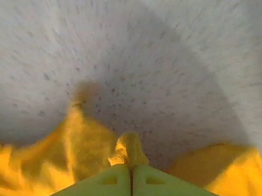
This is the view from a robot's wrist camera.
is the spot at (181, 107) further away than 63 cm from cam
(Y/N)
N

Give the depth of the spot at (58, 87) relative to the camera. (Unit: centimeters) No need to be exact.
around 27 cm

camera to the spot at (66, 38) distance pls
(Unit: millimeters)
around 268 mm

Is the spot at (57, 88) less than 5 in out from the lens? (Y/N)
N

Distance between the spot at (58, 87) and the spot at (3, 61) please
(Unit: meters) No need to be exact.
around 0.05 m

